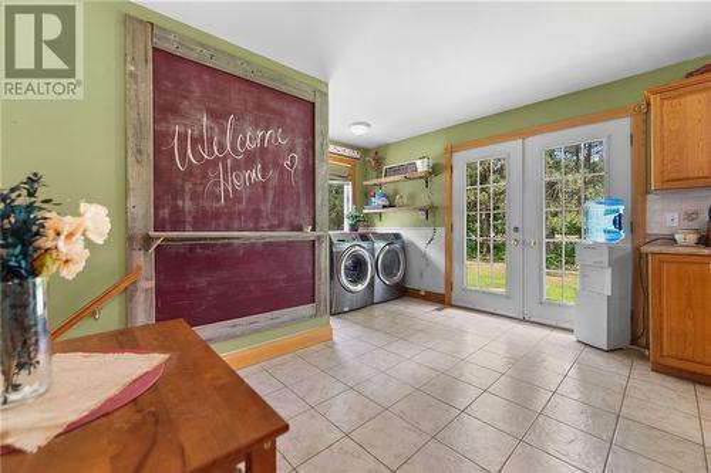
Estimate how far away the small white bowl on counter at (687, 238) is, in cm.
231.2
